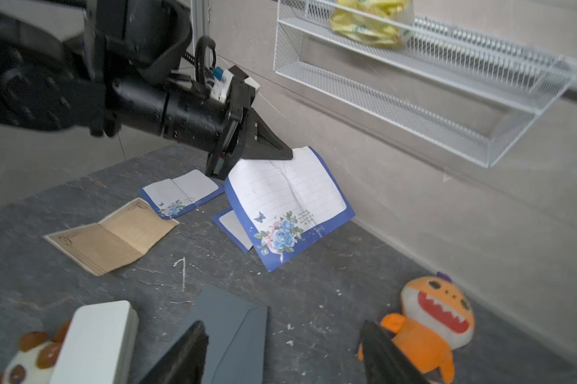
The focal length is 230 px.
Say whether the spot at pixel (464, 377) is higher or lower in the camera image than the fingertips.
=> lower
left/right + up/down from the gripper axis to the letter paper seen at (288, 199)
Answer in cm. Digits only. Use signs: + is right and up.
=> -0.2, -3.2
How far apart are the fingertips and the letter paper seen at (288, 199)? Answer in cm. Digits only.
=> 18.3
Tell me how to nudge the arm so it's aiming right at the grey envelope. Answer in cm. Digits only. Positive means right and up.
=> -8.8, -27.0
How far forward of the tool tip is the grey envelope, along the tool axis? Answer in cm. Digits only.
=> 19.0
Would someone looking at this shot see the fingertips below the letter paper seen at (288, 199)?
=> yes
